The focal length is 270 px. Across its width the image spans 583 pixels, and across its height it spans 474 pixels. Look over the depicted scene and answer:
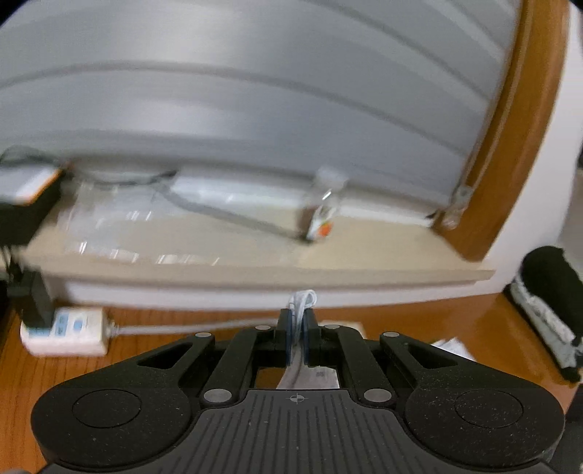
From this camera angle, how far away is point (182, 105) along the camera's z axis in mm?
250

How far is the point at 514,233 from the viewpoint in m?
0.503

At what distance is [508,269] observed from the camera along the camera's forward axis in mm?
594

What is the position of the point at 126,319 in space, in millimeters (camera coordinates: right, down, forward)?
(-220, 90, 289)

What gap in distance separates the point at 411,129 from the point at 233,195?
0.278 meters

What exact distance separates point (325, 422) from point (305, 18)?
34.6 centimetres

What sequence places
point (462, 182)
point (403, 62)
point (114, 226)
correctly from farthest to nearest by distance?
point (462, 182)
point (403, 62)
point (114, 226)

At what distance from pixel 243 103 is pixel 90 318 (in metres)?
0.306

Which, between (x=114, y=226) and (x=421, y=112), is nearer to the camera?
(x=114, y=226)

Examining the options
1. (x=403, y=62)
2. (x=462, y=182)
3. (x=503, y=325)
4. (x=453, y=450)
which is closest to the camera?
(x=453, y=450)

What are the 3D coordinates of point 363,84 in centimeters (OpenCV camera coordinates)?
(8.3, -21.1, 29.6)

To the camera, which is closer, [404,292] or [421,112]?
[421,112]

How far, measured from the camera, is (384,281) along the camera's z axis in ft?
1.190

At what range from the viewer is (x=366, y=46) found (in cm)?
26.4

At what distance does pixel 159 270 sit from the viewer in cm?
24.6

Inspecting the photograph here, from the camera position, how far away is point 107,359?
23.7cm

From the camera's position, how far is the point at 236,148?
30.2cm

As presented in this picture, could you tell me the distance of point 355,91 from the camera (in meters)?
0.299

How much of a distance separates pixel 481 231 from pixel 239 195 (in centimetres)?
42.9

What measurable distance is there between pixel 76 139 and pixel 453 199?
603 millimetres

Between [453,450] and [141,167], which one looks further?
[141,167]

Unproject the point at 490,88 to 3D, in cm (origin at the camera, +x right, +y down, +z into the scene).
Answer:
(34.7, -29.1, 33.4)

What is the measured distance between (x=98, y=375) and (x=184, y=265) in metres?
0.205
